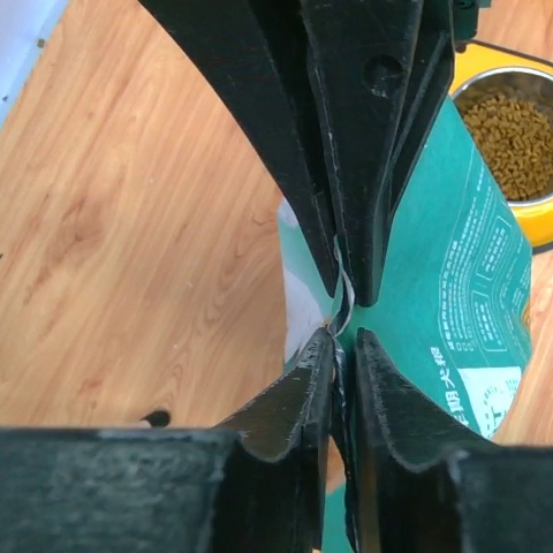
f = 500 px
**Tell me the sideways distance I'd have to cover to line up with the brown pet food kibble at (514, 133). Answer in mm. Answer in JSON. Count right as positive.**
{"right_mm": 160}

**Along the gripper's pointing direction, how far is the fingertip plane from the brown pet food kibble at (514, 133)? Answer in mm. Answer in JSON.**
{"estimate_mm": 333}

